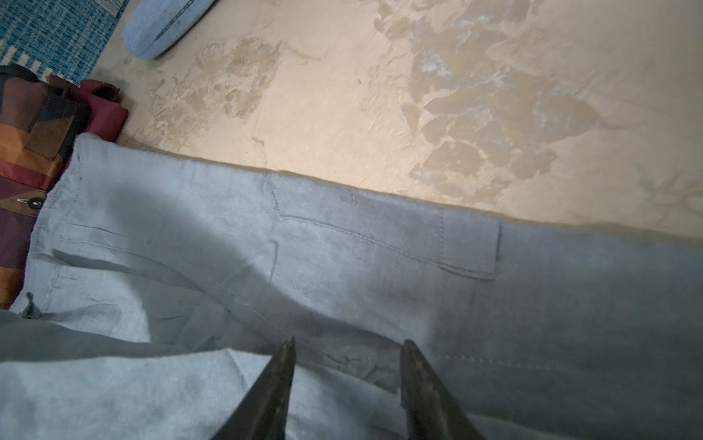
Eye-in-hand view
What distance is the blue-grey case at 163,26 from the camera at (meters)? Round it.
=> In this image, the depth of the blue-grey case at 163,26 is roughly 0.29 meters.
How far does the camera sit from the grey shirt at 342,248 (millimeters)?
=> The depth of the grey shirt at 342,248 is 138 millimeters.
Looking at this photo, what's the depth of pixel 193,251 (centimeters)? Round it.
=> Along the camera's viewing axis, pixel 193,251 is 19 centimeters out.
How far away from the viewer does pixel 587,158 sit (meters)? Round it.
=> The camera is separated from pixel 587,158 by 0.12 meters.
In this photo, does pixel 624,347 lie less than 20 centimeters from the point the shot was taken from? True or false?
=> true
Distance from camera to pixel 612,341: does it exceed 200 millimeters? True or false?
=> false
